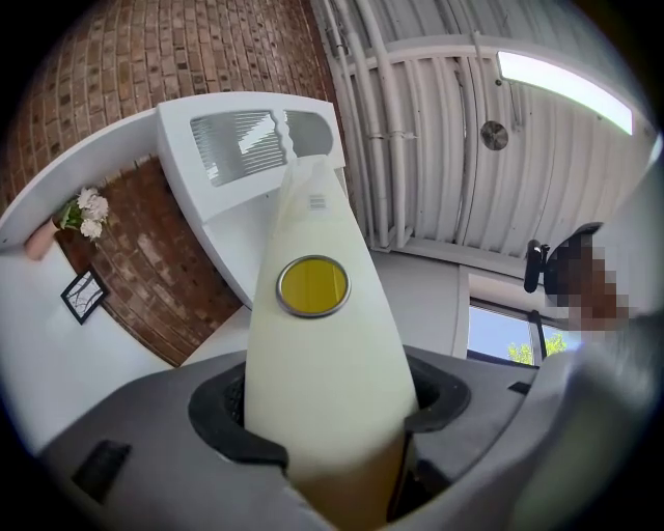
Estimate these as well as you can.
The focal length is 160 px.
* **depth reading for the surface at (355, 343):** 8.1 centimeters
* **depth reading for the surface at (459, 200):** 130.8 centimeters
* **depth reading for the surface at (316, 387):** 6.6 centimeters
